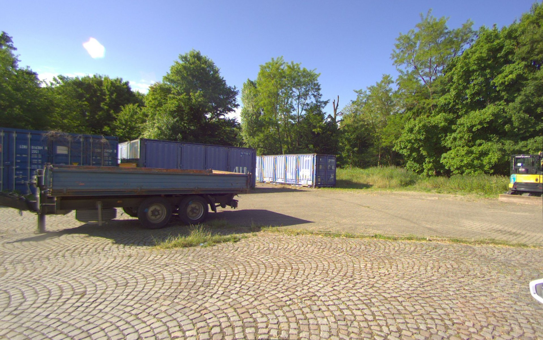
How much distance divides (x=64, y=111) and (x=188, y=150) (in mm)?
25367

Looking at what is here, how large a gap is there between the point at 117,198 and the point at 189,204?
5.59ft

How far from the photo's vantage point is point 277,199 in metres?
12.2

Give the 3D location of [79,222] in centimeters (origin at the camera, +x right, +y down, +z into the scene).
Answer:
(-468, 117, 673)

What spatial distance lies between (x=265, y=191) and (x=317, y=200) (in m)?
4.11

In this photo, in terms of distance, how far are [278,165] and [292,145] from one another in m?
17.0

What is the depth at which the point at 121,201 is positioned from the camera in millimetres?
6687

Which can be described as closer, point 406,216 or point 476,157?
point 406,216

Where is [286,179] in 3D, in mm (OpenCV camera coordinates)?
(1165, 597, 24184)

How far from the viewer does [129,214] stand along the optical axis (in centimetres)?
808

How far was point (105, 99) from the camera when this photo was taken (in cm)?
5207

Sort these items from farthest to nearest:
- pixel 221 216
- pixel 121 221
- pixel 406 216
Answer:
pixel 406 216 > pixel 221 216 > pixel 121 221

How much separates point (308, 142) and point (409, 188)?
17.7 m

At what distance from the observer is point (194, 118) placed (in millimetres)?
30886

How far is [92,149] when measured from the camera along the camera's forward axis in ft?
39.9

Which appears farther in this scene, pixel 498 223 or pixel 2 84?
pixel 2 84

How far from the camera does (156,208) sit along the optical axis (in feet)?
22.4

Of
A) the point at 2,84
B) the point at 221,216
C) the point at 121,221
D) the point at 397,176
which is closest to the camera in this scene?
the point at 121,221

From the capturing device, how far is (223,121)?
32.5 metres

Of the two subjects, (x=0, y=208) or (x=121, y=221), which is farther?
(x=0, y=208)

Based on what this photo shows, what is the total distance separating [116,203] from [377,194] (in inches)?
526

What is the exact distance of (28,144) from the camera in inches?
428

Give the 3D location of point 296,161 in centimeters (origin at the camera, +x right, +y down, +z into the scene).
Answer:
(191, -84, 2330)
